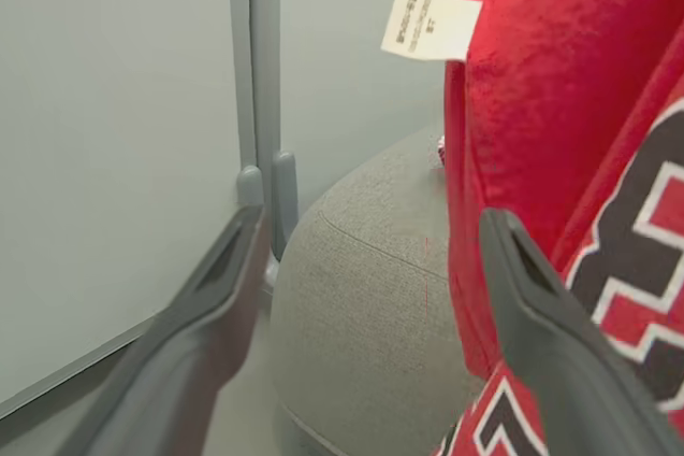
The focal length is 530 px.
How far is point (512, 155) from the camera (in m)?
0.171
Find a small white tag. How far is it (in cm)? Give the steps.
Location: (432, 19)
Edges: (390, 16), (471, 36)
Span in the image = sqrt((471 - 390)^2 + (36 - 16)^2) = 83 px
Actual span ≈ 2.8 cm
Depth = focal length * actual span / span in the image = 530 * 2.8 / 83 = 17.9 cm
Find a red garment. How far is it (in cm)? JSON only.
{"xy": [642, 91], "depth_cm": 14.6}
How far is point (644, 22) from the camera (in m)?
0.144
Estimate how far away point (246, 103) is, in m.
0.709
